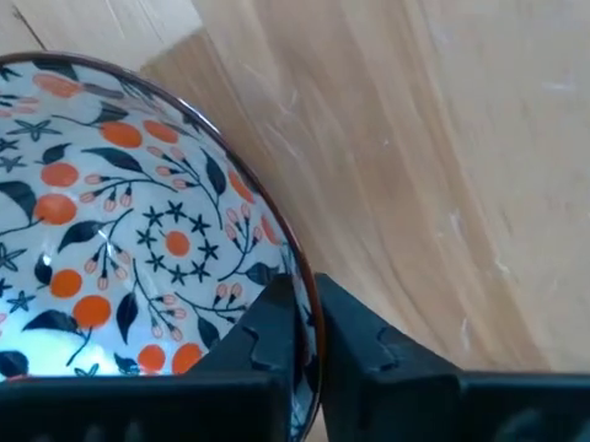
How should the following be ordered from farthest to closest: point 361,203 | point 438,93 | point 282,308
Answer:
point 361,203 → point 438,93 → point 282,308

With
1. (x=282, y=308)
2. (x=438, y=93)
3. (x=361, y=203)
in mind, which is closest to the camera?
(x=282, y=308)

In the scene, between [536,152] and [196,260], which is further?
[196,260]

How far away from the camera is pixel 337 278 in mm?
145

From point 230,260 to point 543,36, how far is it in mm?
100

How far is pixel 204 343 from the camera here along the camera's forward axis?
133 mm

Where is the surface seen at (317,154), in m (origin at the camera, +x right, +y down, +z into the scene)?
(0.007, -0.021, 0.124)

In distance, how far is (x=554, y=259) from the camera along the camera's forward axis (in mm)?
122

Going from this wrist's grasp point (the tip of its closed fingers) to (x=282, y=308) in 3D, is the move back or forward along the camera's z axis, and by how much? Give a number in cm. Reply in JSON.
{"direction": "back", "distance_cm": 2.7}

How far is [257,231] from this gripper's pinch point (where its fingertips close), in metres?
0.022

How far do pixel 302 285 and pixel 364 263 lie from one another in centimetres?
4.9

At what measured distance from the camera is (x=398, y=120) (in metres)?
0.114

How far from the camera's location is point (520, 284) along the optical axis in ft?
0.421

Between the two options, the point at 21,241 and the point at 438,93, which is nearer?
the point at 438,93

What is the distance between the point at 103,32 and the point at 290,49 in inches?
2.42

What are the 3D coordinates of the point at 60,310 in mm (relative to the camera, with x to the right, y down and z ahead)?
(-83, 32, 135)

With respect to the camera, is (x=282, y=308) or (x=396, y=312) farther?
(x=396, y=312)

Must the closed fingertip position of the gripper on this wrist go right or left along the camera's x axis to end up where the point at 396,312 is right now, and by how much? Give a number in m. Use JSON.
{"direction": "right", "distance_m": 0.034}

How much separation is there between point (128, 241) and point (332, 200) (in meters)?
0.072

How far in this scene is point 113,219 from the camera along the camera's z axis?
0.440 ft

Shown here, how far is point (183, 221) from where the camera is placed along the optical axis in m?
0.129

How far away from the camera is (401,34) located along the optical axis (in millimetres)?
104

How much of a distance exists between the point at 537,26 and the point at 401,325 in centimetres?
10.0

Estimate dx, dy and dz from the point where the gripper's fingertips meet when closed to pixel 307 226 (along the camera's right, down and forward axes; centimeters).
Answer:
(0.2, -1.7, 2.8)

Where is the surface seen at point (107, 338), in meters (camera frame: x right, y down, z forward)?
(-0.066, 0.042, 0.136)

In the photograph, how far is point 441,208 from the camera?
0.403 ft

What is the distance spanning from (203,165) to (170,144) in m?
0.012
